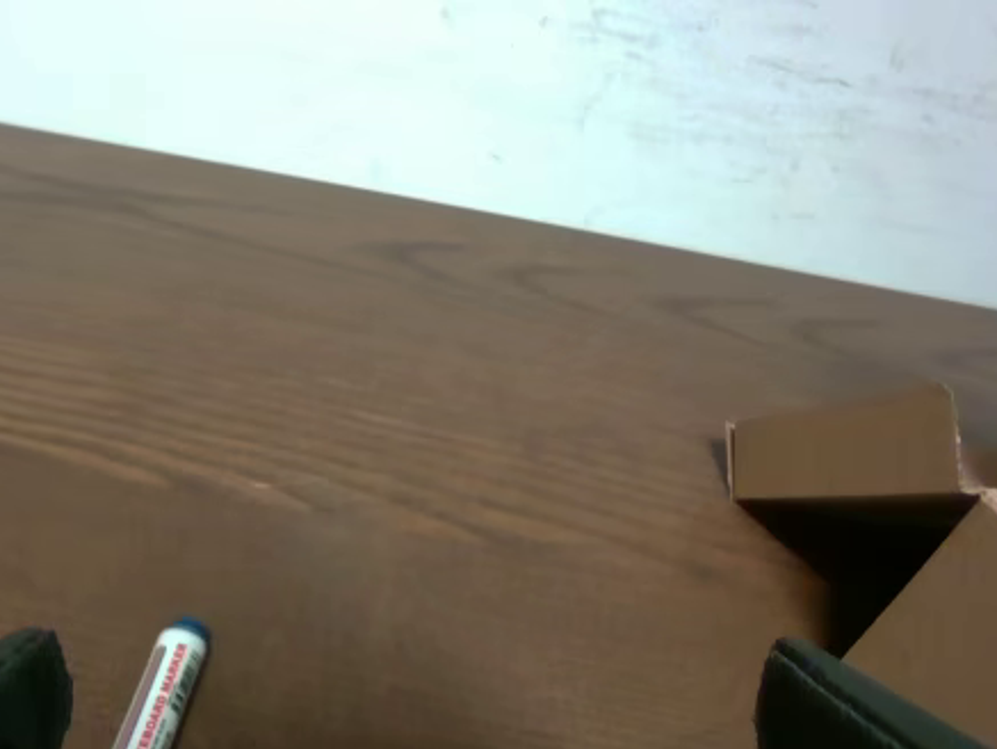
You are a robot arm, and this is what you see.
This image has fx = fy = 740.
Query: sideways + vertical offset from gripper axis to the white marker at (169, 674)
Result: 7.4 cm left; 10.2 cm down
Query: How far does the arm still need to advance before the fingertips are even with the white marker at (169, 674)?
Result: 9.9 cm
